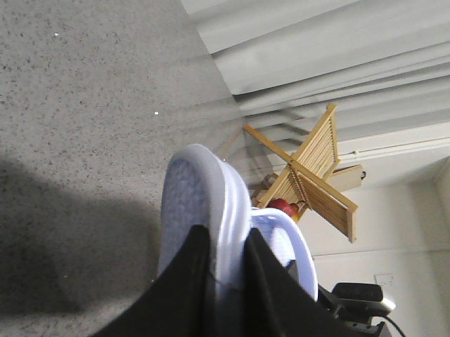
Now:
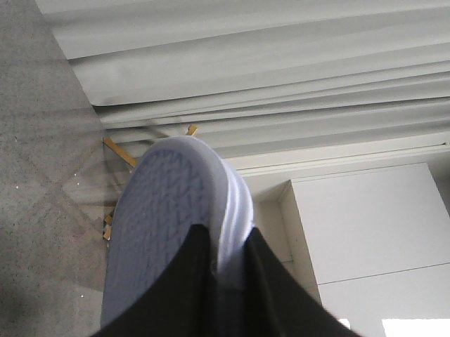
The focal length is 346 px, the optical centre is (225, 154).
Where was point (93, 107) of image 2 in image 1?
[233, 96]
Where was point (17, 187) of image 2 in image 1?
hidden
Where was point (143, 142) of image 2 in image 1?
[279, 126]
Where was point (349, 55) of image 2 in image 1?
out of view
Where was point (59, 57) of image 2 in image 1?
[204, 53]
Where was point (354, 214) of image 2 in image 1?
out of view
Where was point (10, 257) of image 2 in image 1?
hidden
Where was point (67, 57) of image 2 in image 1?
[209, 52]
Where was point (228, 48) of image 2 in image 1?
[371, 13]
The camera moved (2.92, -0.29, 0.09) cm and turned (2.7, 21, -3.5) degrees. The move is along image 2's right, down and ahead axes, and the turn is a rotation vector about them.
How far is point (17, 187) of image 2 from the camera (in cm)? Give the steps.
In image 1: hidden, so can't triangulate
Estimated depth ≈ 50.0 cm
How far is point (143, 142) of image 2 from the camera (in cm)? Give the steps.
In image 1: (279, 126)
Lens distortion: small
With the camera's turn undone = (279, 126) rotated by (-2.7, -21, 3.5) degrees = (152, 142)
Disparity in x = 152 - 143 = 9 px, too small to triangulate
Estimated depth ≈ 120.6 cm
